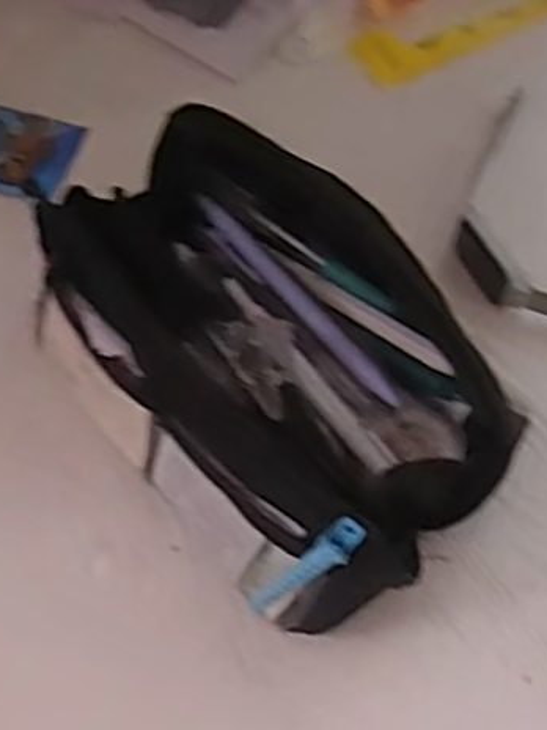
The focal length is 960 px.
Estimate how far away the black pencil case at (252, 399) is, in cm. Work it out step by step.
Endpoints: (75, 186), (398, 586)
Physical span ≈ 22.3 cm
Span in pixels = √((398 − 75)² + (586 − 186)²) = 514 px
Depth = focal length × physical span ÷ span in pixels = 960 × 22.3 ÷ 514 = 41.6 cm
